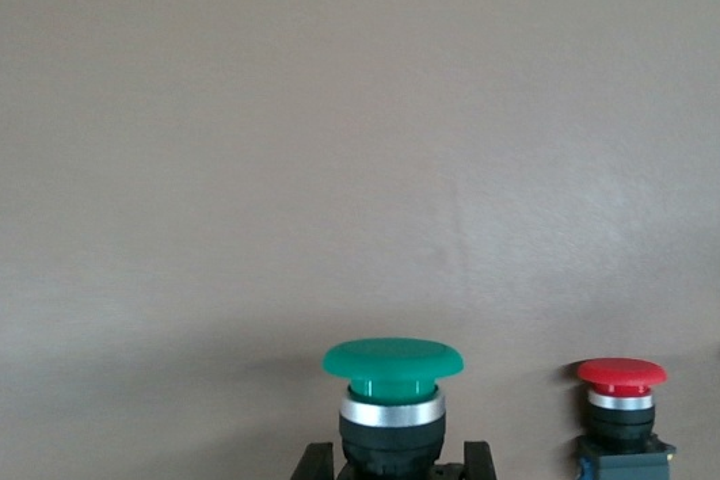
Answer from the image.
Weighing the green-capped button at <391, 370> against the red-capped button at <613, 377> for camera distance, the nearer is the green-capped button.
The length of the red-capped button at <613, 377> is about 3.7 centimetres.
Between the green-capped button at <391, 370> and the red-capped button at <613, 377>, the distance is 13.3 centimetres.
